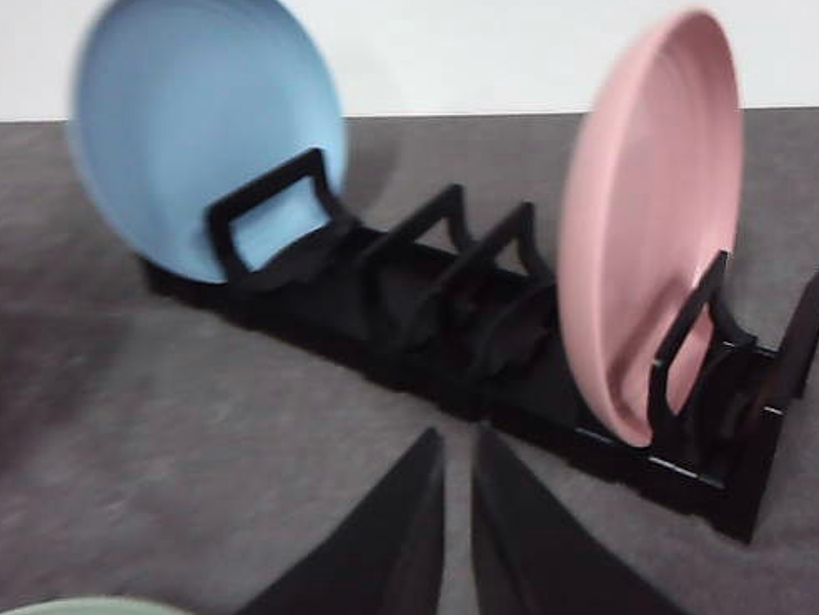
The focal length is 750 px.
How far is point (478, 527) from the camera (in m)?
0.097
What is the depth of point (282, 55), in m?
0.532
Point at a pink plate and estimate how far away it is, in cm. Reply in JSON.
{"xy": [653, 177], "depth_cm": 38.8}
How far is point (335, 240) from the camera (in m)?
0.524
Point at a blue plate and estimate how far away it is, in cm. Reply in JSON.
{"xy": [202, 82], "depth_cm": 49.3}
